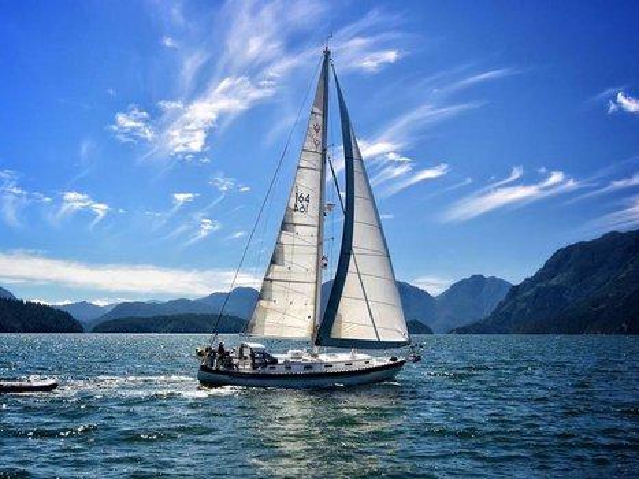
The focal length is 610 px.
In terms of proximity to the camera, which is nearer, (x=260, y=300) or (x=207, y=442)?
(x=207, y=442)

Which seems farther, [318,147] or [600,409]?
[318,147]

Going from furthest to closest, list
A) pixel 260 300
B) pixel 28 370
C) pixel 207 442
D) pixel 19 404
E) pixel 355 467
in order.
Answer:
pixel 28 370, pixel 260 300, pixel 19 404, pixel 207 442, pixel 355 467

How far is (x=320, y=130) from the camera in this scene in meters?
47.1

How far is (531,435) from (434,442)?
211 inches

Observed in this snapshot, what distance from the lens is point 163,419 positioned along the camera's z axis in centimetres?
3422

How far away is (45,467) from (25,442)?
530 centimetres

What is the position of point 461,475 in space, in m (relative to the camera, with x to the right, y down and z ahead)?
(5.31, 8.81, 23.03)

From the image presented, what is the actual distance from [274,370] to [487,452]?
21256 mm

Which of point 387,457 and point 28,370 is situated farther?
point 28,370

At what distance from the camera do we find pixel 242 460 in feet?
80.5

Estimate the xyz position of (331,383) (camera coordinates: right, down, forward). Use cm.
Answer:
(91, 1079, 4580)

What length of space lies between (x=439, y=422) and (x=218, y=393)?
57.8ft

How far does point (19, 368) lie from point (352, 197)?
52.1 metres

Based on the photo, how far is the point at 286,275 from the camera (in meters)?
46.4

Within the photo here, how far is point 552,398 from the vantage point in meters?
45.3

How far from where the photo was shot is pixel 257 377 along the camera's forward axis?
149ft

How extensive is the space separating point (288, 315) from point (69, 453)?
73.8 feet

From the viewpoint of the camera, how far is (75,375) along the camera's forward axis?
63.9 metres

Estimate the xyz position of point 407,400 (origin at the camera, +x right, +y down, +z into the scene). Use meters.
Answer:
(6.06, 11.15, 42.67)

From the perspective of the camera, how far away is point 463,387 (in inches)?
2101

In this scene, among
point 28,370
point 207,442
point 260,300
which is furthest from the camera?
point 28,370

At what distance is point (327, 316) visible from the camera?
46227mm
